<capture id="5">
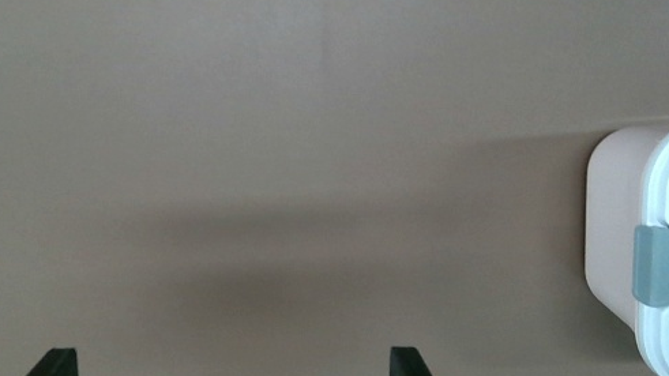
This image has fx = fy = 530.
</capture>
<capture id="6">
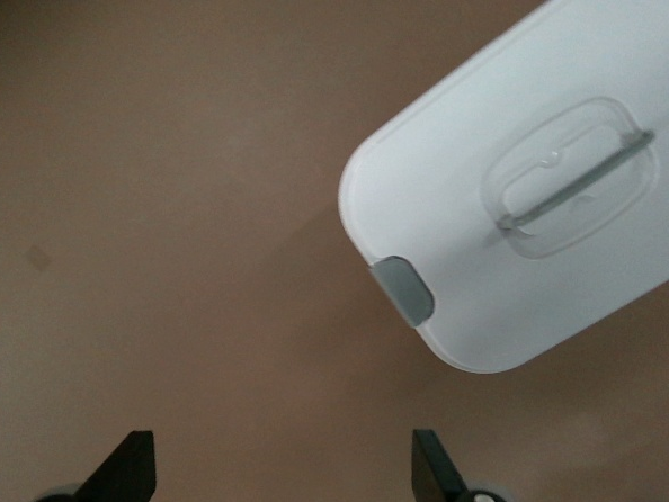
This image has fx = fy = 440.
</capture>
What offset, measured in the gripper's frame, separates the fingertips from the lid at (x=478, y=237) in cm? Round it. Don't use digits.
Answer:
fifteen centimetres to the right / eight centimetres up / twenty centimetres forward
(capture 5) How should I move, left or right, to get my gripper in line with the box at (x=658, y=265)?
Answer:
right
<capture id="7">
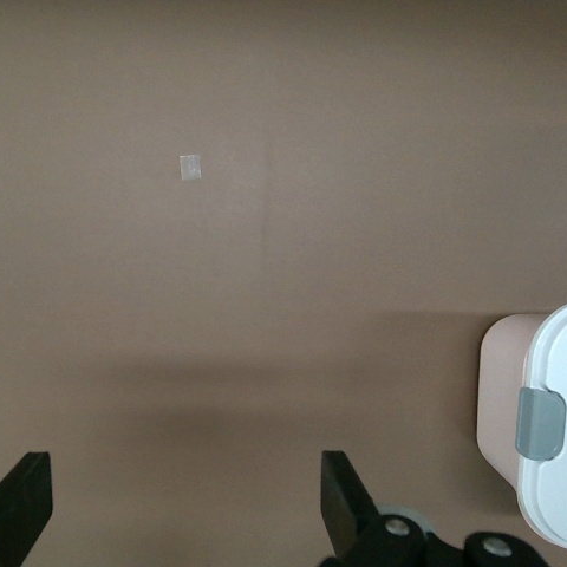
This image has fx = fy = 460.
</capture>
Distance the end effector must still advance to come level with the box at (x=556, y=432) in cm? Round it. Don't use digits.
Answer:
twenty-six centimetres
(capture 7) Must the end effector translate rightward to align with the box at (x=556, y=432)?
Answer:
yes
